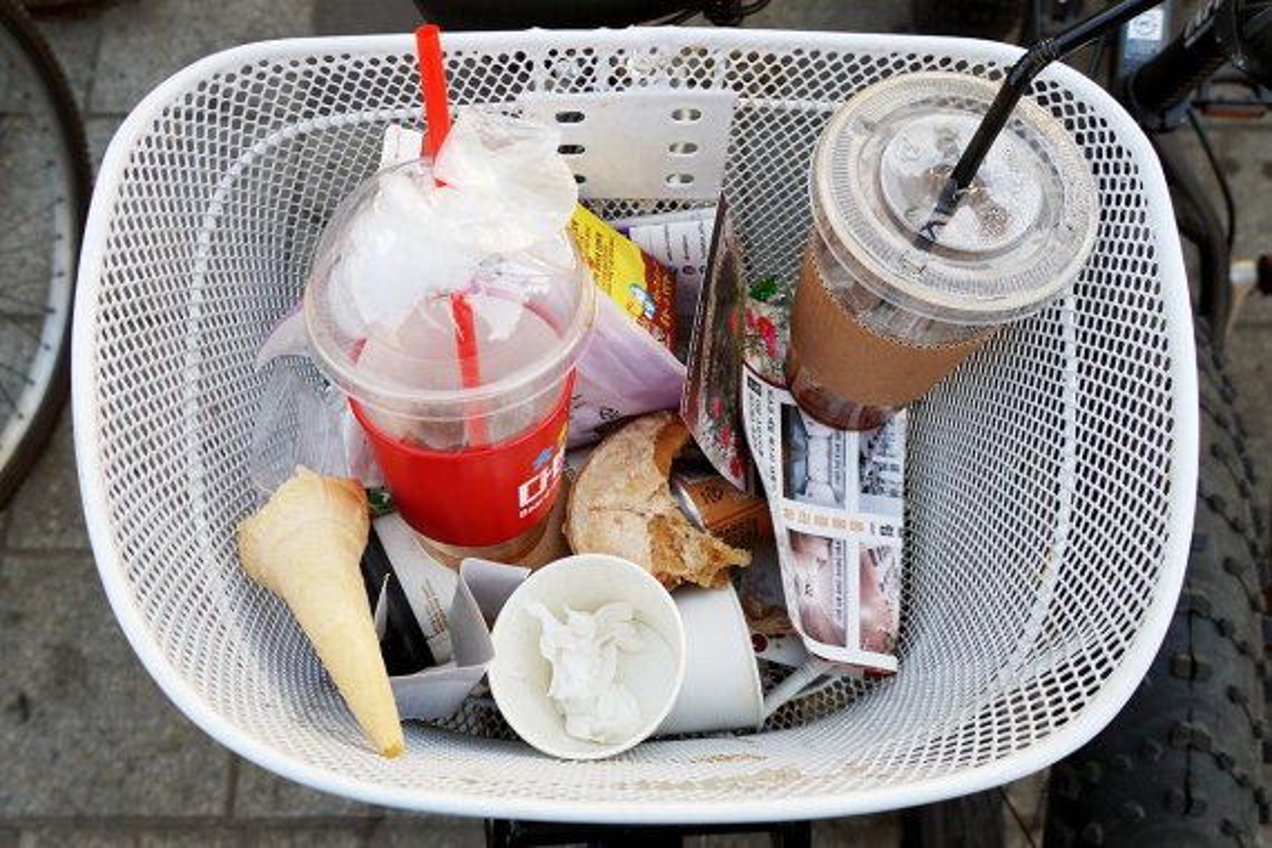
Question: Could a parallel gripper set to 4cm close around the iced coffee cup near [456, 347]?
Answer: no

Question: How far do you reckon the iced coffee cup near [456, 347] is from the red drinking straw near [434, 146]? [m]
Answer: 0.07m

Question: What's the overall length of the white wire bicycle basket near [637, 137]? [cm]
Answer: 39cm

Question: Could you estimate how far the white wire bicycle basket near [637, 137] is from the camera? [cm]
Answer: 66cm

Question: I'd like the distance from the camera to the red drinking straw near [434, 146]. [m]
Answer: 0.57m

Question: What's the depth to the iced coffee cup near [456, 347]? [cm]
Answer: 60cm

